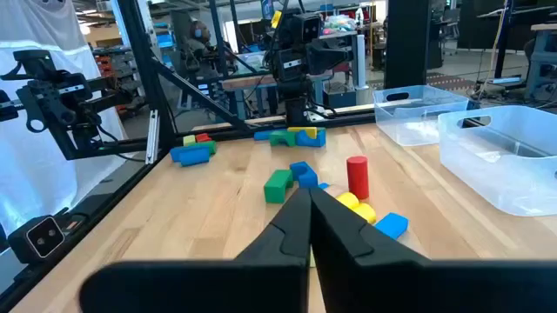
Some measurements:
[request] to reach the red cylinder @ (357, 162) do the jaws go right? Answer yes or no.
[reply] Yes.
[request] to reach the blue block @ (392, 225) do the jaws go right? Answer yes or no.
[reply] Yes.
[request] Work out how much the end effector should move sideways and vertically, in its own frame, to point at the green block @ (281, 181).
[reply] The sideways and vertical offset from the gripper's axis to the green block @ (281, 181) is 6 millimetres to the left and 139 millimetres down.
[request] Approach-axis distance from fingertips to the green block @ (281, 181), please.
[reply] 309 millimetres more.
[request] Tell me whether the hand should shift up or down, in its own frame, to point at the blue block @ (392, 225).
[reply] In the gripper's frame, the vertical direction toward the blue block @ (392, 225) is down.
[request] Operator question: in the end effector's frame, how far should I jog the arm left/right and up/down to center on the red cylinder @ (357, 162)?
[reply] Move the gripper 100 millimetres to the right and 93 millimetres down.
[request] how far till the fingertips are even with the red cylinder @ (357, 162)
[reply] 275 millimetres or so.
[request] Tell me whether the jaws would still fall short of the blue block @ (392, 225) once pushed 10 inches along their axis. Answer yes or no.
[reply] No.
